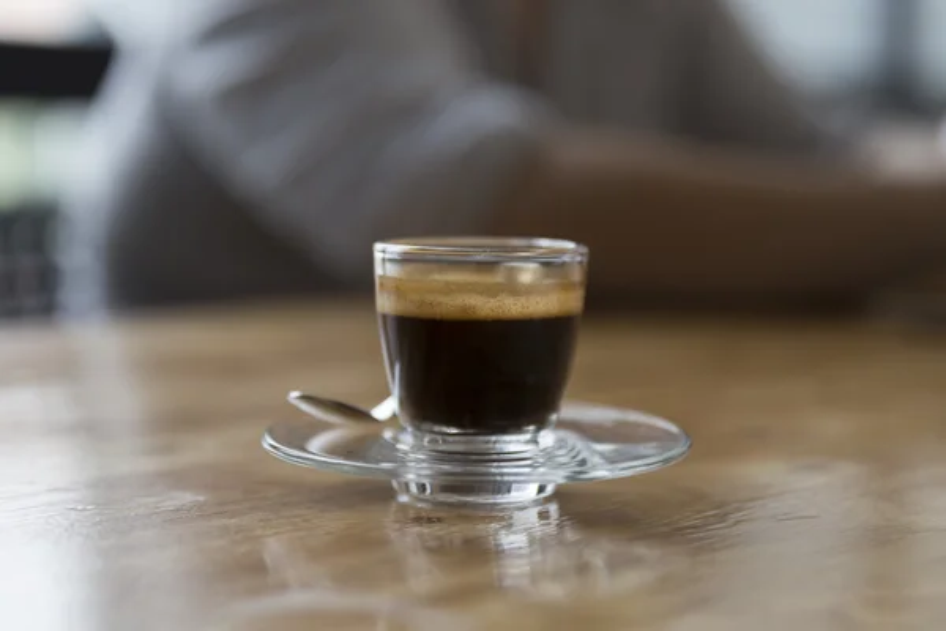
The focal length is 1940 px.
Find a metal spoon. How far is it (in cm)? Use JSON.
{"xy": [341, 409], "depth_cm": 58.7}
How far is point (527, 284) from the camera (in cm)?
55.8
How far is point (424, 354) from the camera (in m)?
0.56
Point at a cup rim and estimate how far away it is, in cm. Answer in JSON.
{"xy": [483, 250], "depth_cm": 55.6}
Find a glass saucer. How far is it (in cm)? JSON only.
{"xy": [487, 472], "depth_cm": 51.9}
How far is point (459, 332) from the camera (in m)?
0.56
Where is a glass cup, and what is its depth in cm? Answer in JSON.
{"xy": [478, 338], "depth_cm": 55.9}
